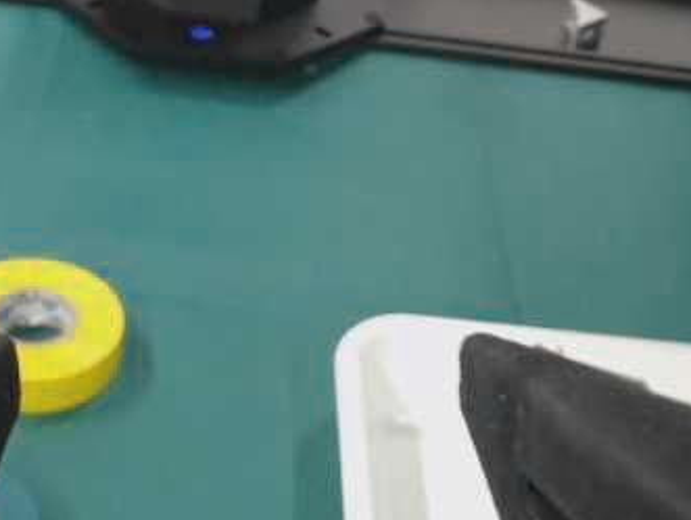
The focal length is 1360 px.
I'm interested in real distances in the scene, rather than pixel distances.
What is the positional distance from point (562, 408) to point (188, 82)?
632 millimetres

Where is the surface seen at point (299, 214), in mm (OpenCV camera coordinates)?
(-22, -22, 654)

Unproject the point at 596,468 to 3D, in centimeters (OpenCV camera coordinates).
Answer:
(2.0, 1.7, 11.1)

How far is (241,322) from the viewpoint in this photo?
1.908 feet

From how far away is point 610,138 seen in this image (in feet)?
2.51

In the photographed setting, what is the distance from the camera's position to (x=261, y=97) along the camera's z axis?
73.5 cm

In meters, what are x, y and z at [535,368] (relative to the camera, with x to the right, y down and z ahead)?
(0.019, 0.011, 0.133)

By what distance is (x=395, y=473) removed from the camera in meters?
0.52

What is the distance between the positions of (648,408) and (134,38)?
63.5 cm

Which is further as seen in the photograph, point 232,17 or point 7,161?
point 232,17

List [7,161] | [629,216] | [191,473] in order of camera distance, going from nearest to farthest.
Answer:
[191,473], [7,161], [629,216]

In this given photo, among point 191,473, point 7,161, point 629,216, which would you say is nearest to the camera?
point 191,473

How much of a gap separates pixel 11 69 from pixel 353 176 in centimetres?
19.2

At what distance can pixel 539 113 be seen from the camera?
773 mm

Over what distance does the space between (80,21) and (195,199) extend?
17.4cm

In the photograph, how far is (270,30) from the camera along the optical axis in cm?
75.9

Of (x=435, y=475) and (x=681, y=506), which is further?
(x=435, y=475)

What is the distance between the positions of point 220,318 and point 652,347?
18.0 centimetres

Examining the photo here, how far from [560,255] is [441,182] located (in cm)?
7.5

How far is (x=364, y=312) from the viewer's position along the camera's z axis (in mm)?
602

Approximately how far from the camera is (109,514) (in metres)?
0.48

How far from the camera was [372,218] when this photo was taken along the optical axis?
66.2 cm

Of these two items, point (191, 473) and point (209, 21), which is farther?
point (209, 21)
